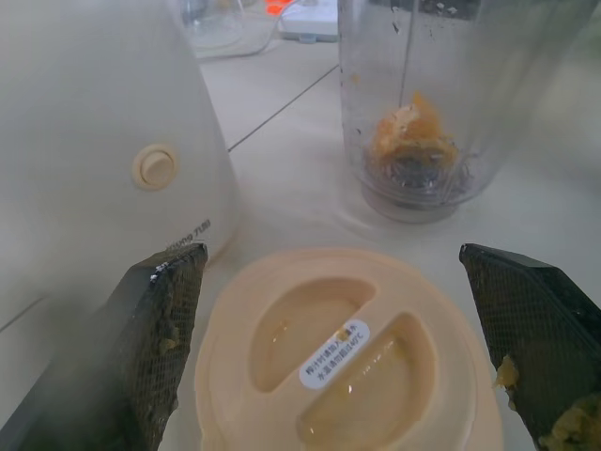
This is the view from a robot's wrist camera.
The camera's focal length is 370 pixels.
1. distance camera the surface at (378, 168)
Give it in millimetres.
229 millimetres from the camera.
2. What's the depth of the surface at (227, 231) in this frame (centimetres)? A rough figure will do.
About 23 centimetres.
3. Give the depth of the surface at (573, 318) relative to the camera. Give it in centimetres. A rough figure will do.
6 centimetres or so.
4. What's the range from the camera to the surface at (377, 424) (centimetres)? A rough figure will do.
Roughly 15 centimetres.
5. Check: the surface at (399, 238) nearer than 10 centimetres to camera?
No
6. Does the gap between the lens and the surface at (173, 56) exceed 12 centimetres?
Yes
